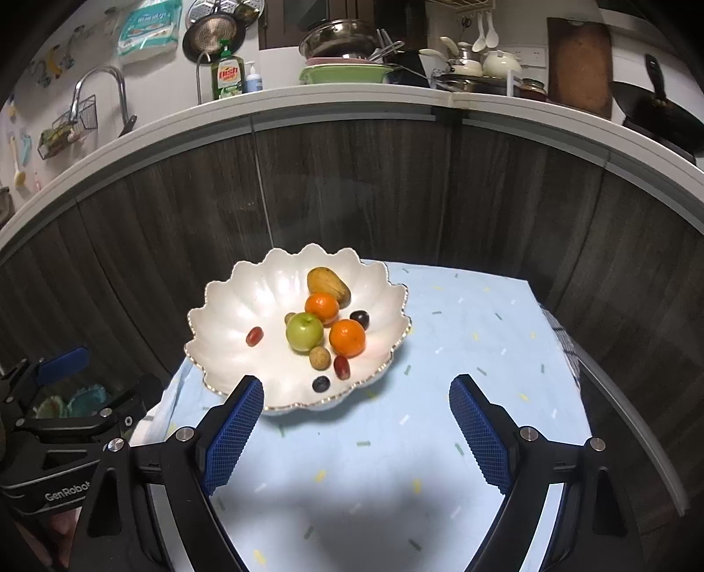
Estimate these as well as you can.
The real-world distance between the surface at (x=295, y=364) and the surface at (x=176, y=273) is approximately 0.370 m.
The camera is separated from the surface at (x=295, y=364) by 0.328 m.
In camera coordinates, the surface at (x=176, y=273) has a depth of 0.484 m.
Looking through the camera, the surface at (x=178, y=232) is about 0.439 m away.
